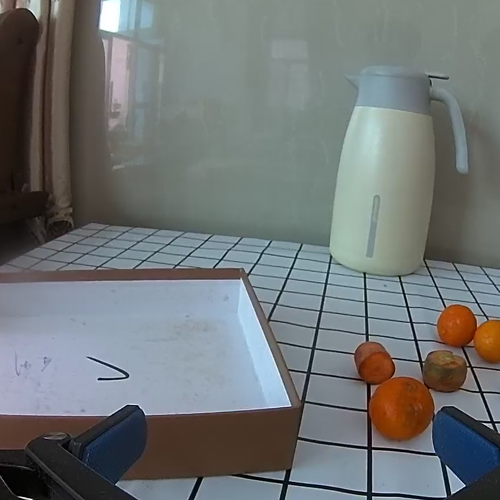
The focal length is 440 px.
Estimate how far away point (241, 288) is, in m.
0.396
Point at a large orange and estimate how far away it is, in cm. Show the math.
Pixel: (402, 402)
Opposite edges: (371, 423), (430, 393)
Size in the image = sqrt((430 - 371)^2 + (423 - 393)^2) = 66 px
Actual size: about 4.2 cm
Distance = focal length * actual size / size in the image = 440 * 4.2 / 66 = 28.0 cm
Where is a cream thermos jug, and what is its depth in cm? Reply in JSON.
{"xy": [383, 197], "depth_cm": 52.4}
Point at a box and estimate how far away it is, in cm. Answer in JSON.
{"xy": [1, 358], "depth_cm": 30.2}
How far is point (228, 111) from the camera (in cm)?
64.7
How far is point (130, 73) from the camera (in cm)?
64.0
